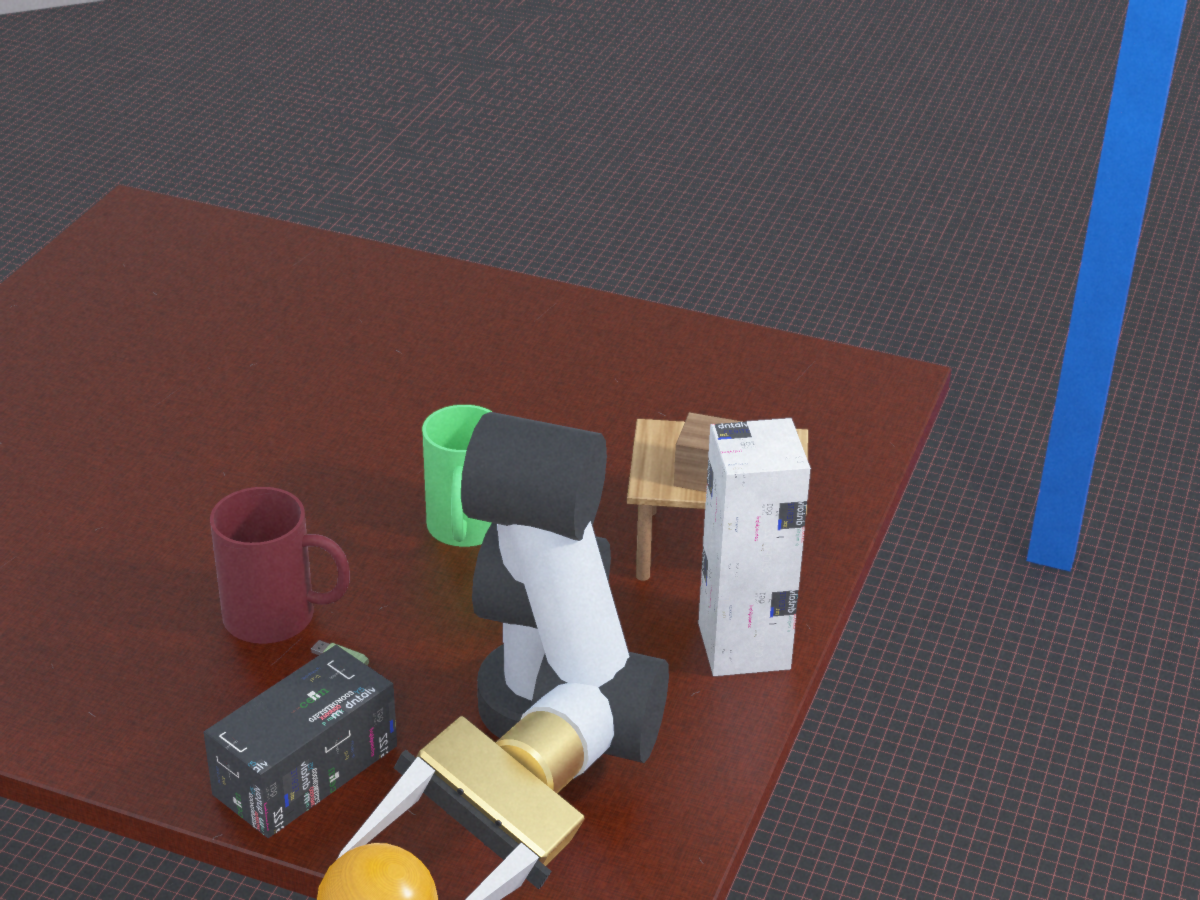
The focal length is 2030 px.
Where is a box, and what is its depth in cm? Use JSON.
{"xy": [301, 740], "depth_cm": 148.9}
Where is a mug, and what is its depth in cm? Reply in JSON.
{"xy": [268, 570], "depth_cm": 162.9}
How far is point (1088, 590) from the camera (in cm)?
289.5
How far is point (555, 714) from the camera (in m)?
1.452
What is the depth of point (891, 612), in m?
2.850
